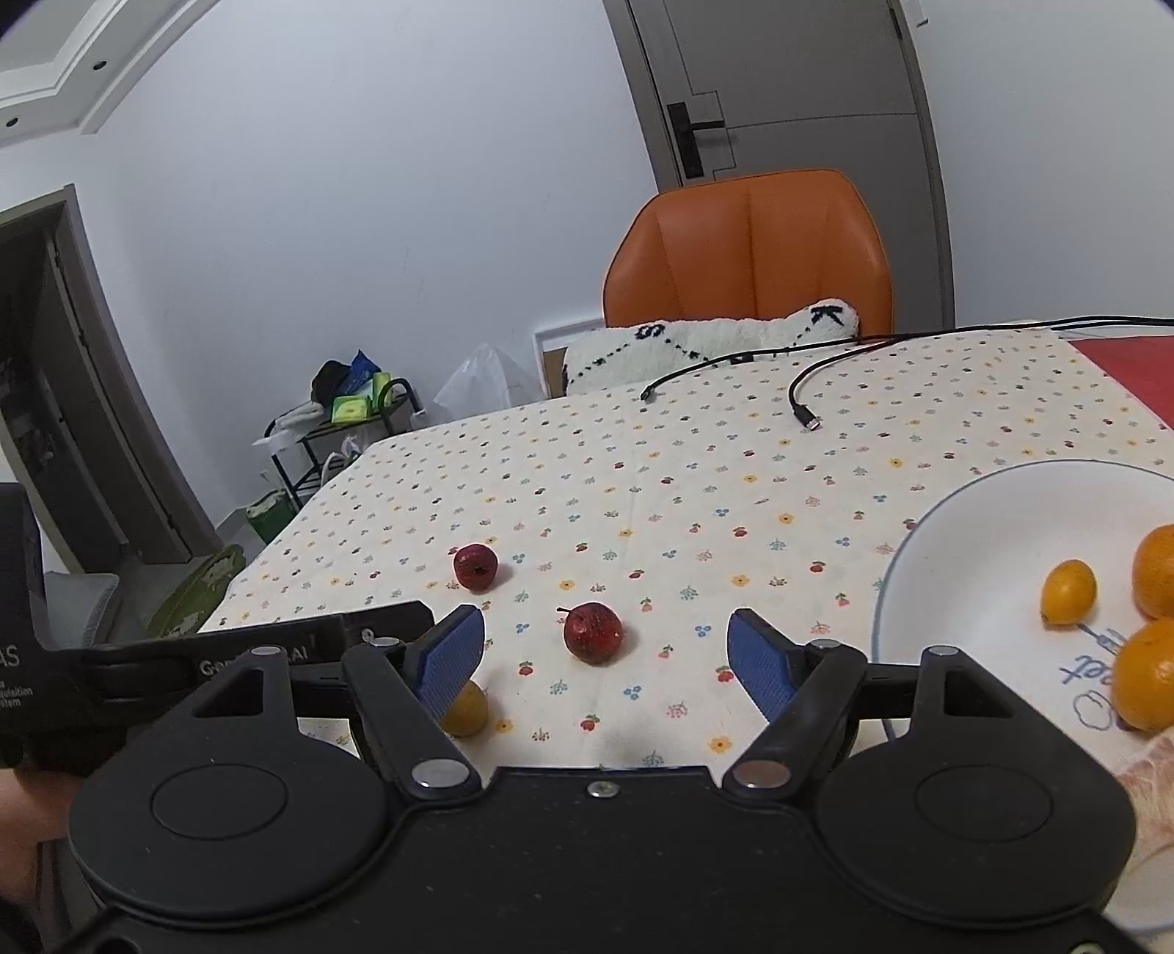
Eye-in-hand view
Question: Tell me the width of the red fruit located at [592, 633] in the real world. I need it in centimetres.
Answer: 2.6 centimetres

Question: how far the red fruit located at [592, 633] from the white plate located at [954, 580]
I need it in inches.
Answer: 5.8 inches

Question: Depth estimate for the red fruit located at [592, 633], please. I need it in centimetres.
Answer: 22.3 centimetres

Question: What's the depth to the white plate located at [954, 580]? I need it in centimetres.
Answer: 17.8 centimetres

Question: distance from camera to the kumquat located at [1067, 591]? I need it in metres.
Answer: 0.148 metres

